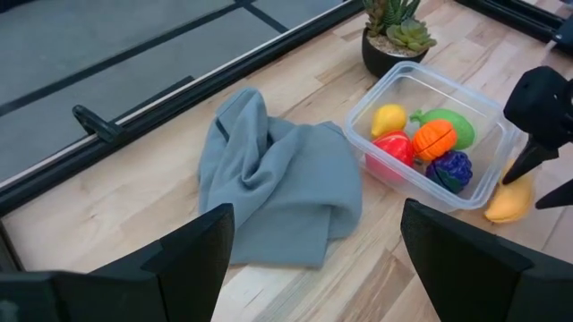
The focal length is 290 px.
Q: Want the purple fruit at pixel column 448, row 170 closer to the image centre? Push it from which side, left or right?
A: Right.
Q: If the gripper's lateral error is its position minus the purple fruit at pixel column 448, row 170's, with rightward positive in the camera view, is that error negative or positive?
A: Negative.
